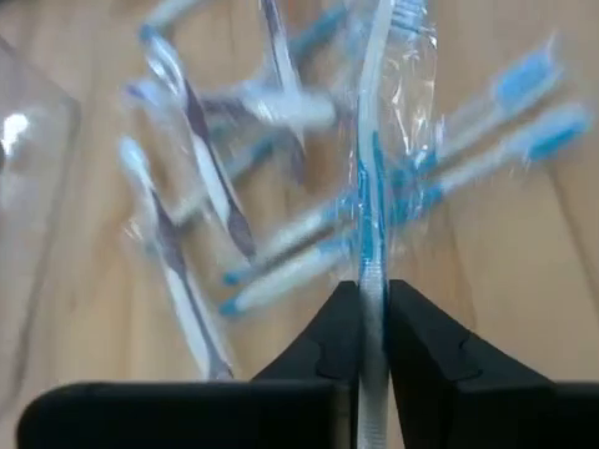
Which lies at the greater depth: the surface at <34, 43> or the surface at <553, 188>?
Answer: the surface at <34, 43>
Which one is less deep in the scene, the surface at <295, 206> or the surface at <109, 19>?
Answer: the surface at <295, 206>
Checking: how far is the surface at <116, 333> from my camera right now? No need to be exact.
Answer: roughly 234 mm
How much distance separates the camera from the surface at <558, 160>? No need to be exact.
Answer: roughly 165 mm
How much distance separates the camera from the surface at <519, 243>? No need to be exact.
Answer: roughly 162 mm
